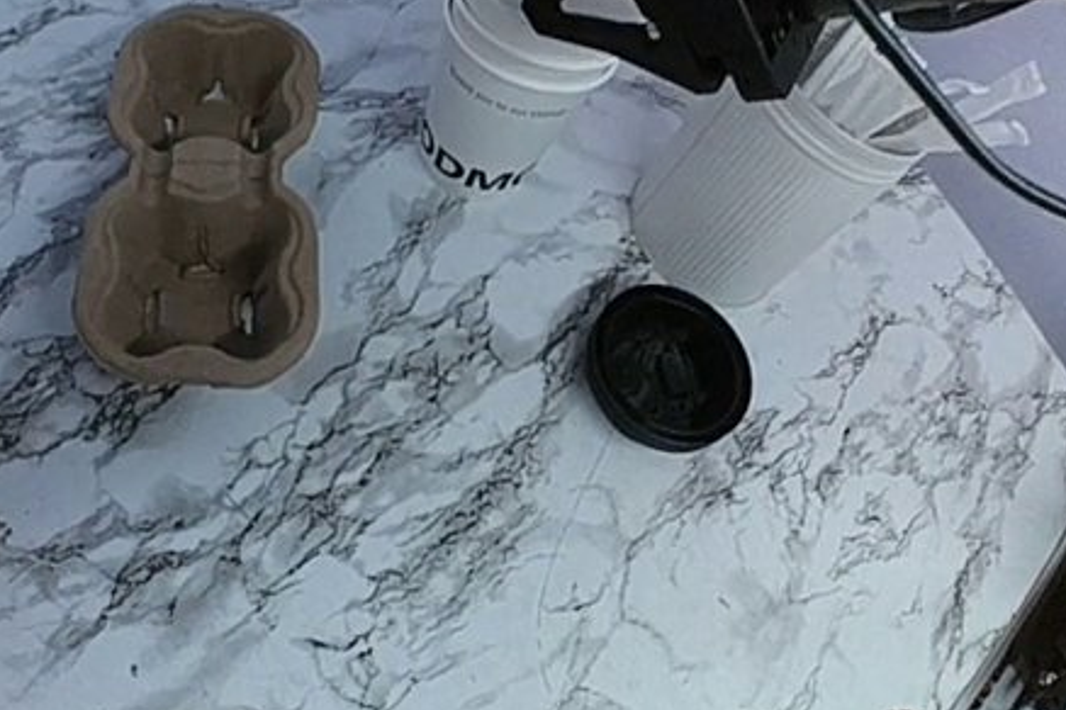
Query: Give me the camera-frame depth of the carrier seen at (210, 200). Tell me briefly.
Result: It's 350 millimeters away.
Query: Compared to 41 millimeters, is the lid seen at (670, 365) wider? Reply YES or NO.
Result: YES
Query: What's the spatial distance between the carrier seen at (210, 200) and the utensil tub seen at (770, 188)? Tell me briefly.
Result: Around 265 millimeters.
